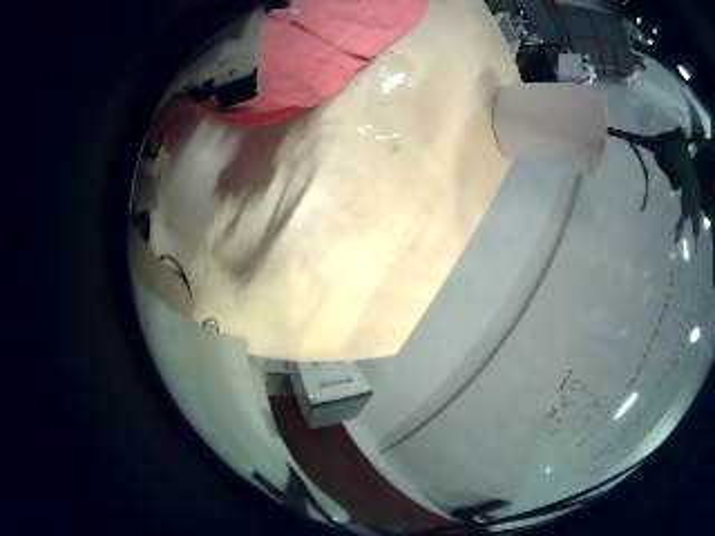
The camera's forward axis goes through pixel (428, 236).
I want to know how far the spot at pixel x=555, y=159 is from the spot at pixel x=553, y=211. around 21.9 inches
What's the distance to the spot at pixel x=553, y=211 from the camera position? around 26.6 inches
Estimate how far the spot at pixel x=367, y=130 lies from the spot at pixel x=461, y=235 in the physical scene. around 10.3 inches
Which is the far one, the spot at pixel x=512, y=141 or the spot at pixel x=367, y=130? the spot at pixel x=512, y=141
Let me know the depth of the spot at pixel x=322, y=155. around 5.4 inches
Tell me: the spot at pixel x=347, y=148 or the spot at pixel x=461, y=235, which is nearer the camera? the spot at pixel x=347, y=148
